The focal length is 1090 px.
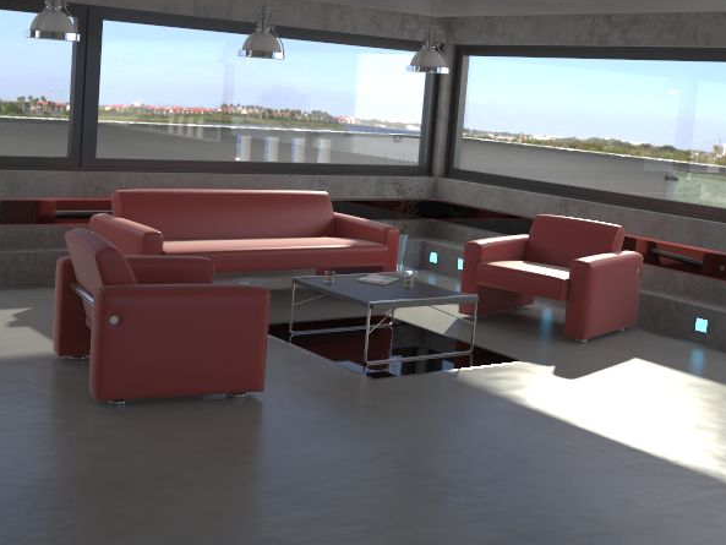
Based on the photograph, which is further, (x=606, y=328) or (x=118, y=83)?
(x=118, y=83)

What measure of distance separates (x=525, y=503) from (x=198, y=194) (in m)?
5.16

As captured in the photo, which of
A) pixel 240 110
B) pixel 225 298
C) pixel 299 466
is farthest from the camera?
pixel 240 110

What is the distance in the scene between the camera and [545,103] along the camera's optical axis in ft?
36.7

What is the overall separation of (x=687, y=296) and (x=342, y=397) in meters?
4.18

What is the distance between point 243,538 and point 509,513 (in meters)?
1.29

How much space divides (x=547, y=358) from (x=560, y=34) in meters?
3.95

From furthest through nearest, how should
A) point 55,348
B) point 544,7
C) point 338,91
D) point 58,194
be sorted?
point 338,91, point 58,194, point 544,7, point 55,348

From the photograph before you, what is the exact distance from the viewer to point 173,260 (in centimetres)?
716

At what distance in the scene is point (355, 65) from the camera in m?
11.5

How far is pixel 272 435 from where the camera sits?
5.87 metres

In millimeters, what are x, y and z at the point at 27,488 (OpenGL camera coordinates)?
(-1498, -961, -4831)

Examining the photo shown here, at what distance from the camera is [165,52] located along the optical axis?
1007cm

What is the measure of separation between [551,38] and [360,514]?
23.3 ft

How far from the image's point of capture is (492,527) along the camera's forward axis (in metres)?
4.91

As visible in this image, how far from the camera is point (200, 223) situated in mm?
9461

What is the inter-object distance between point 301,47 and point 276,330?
3.81m

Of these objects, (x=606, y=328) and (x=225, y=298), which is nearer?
(x=225, y=298)

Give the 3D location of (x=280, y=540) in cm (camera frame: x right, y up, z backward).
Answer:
(-34, -110, -455)

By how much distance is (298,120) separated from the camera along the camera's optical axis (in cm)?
1114

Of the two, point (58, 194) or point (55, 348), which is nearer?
point (55, 348)

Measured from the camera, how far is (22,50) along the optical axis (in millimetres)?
9225

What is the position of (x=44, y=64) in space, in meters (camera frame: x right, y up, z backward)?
(-2.82, 1.84, -9.37)
